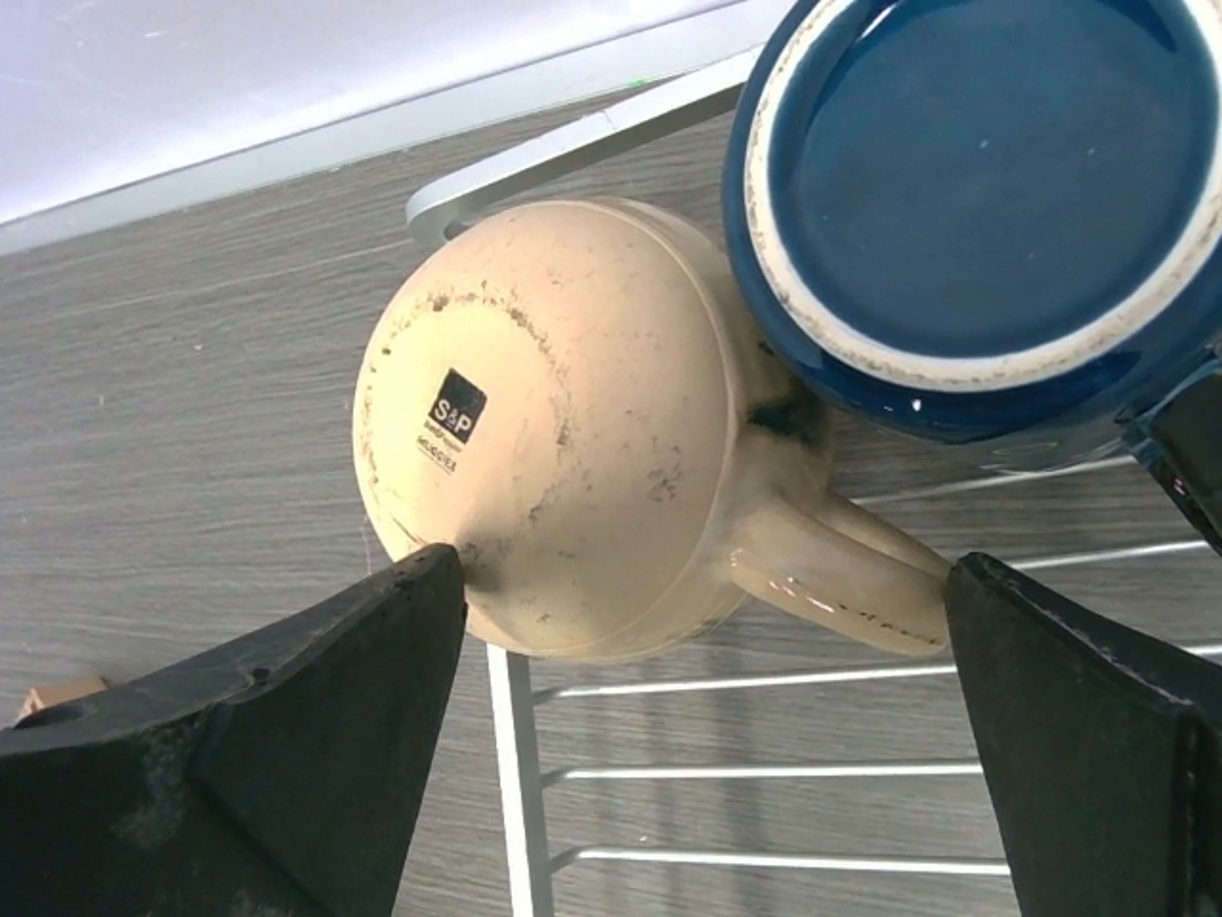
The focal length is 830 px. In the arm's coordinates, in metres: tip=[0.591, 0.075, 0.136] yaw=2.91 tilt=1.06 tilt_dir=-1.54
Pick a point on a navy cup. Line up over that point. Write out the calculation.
Navy cup: at (1012, 163)
Going straight down, the gripper lands at: (702, 568)
Error right in the picture ≈ 0.058 m
Error up in the picture ≈ 0.057 m
Picture right, in the arm's axes = (cos(yaw), sin(yaw)) = (cos(2.91), sin(2.91)) = (-0.973, 0.230)
Picture up, in the arm's axes = (-sin(yaw), cos(yaw)) = (-0.230, -0.973)
Move = error right · picture right + error up · picture up = 0.058 · (-0.973, 0.230) + 0.057 · (-0.230, -0.973) = (-0.070, -0.042) m
New position = tip + move = (0.591, 0.075) + (-0.070, -0.042) = (0.521, 0.033) m
Length of the move = √((-0.070)² + (-0.042)²) = 0.082 m
Lined up before the move (within 0.02 m)? 0.082 ≥ 0.02, so no
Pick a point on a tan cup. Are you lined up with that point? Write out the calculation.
Tan cup: at (590, 438)
Going straight down, the gripper lands at: (702, 568)
Error right in the picture ≈ -0.012 m
Error up in the picture ≈ 0.022 m
Picture right, in the arm's axes = (cos(yaw), sin(yaw)) = (cos(2.91), sin(2.91)) = (-0.973, 0.230)
Picture up, in the arm's axes = (-sin(yaw), cos(yaw)) = (-0.230, -0.973)
Move = error right · picture right + error up · picture up = -0.012 · (-0.973, 0.230) + 0.022 · (-0.230, -0.973) = (0.007, -0.024) m
New position = tip + move = (0.591, 0.075) + (0.007, -0.024) = (0.598, 0.051) m
Length of the move = √(0.007² + (-0.024)²) = 0.025 m
Lined up (within 0.02 m)? 0.025 ≥ 0.02, so no
